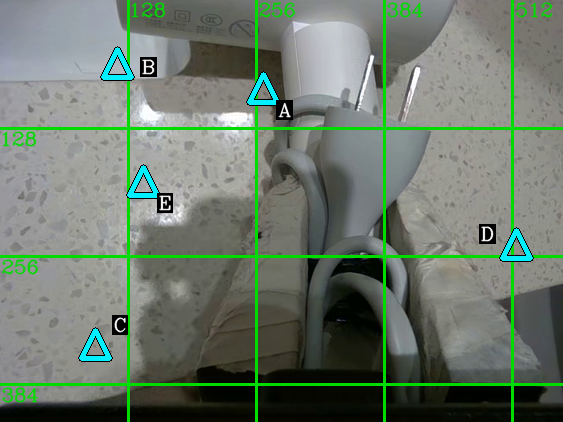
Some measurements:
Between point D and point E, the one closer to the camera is point E.
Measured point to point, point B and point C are 0.123 m apart.
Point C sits 0.162 m from the camera.
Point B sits 0.176 m from the camera.
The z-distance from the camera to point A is 0.190 m.
